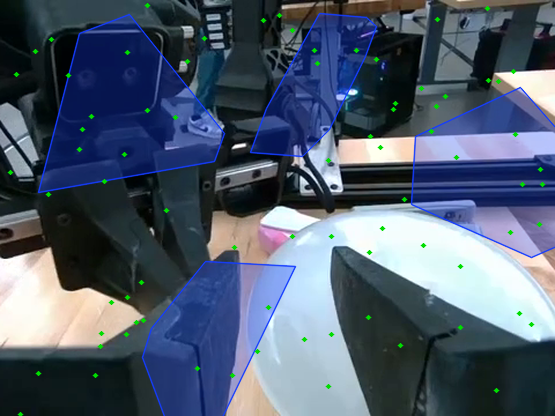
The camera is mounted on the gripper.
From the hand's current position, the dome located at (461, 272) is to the right.
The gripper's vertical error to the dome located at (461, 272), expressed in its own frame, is 0.011 m down.
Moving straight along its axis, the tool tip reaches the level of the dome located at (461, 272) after 0.018 m.
